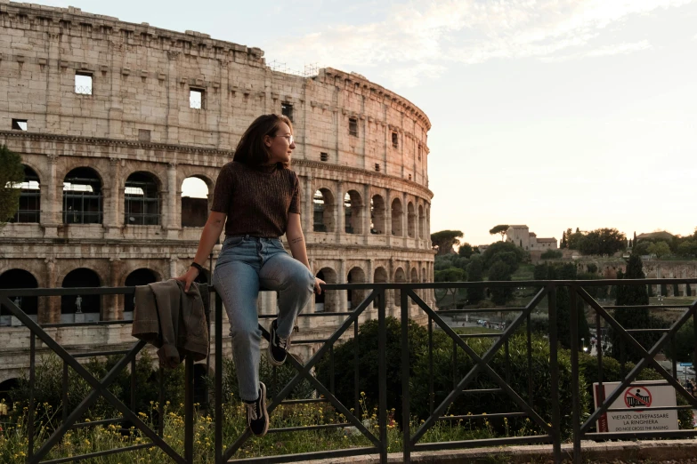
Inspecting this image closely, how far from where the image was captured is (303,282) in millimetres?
3773

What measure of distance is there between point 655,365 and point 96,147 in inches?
986

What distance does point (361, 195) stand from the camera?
110 feet

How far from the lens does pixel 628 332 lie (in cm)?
522

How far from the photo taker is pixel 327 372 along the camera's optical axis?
726 inches

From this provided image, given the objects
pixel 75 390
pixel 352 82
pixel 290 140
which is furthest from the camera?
pixel 352 82

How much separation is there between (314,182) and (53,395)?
59.5 feet

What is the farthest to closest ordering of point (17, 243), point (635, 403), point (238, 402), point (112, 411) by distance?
1. point (17, 243)
2. point (112, 411)
3. point (238, 402)
4. point (635, 403)

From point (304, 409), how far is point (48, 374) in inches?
475

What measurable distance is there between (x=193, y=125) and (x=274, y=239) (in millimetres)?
25359

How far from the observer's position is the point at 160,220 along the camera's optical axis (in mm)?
27172

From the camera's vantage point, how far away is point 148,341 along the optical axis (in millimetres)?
3924

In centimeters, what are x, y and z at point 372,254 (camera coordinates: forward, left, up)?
(3325, -137, -129)

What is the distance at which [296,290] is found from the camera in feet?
12.4

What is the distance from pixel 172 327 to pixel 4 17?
2625 cm

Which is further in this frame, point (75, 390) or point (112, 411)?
point (75, 390)

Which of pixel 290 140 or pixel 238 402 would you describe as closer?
pixel 290 140

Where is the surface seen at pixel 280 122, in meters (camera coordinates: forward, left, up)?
(4.13, 0.48, 0.78)

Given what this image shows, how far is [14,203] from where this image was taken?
2177 centimetres

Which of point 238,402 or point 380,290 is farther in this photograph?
point 238,402

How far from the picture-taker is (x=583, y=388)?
28.1ft

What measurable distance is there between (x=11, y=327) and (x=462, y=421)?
21.2m

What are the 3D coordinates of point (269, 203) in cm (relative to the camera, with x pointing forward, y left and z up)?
(403, 55, 20)
